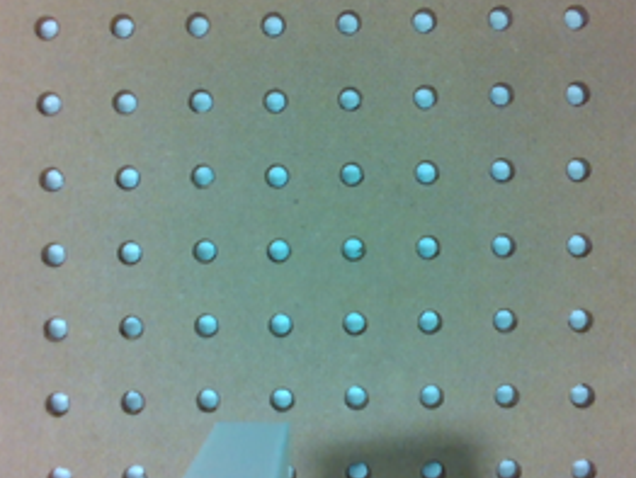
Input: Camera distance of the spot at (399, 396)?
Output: It's about 25.1 cm away.
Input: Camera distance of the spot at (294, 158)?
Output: It's about 25.2 cm away.
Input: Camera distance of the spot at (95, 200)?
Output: It's about 25.3 cm away.
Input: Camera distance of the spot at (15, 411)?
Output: It's about 25.4 cm away.
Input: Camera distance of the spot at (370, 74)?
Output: It's about 25.2 cm away.
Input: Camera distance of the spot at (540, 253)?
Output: It's about 25.1 cm away.
